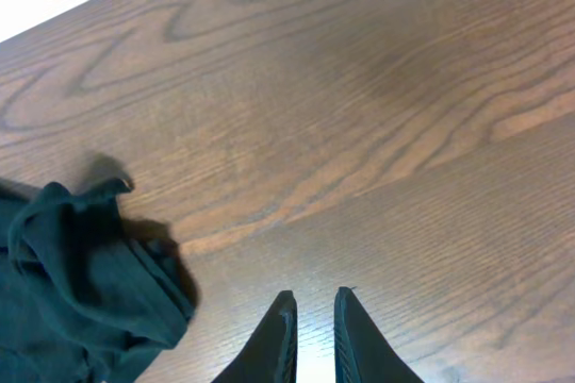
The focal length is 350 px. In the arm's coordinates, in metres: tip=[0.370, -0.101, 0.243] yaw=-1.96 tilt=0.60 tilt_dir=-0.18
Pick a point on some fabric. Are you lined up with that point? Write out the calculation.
Fabric: at (83, 304)
Spot straight below the gripper: (350, 264)
Error right in the picture ≈ -0.244 m
Error up in the picture ≈ -0.037 m
Picture right, in the arm's axes = (cos(yaw), sin(yaw)) = (cos(-1.96), sin(-1.96)) = (-0.379, -0.925)
Picture up, in the arm's axes = (-sin(yaw), cos(yaw)) = (0.925, -0.379)
Move = error right × picture right + error up × picture up = -0.244 × (-0.379, -0.925) + (-0.037) × (0.925, -0.379) = (0.058, 0.240) m
New position = tip + move = (0.370, -0.101) + (0.058, 0.240) = (0.428, 0.139) m
Distance to move = √(0.058² + 0.240²) = 0.247 m
Lined up (within 0.02 m)? 0.247 ≥ 0.02, so no
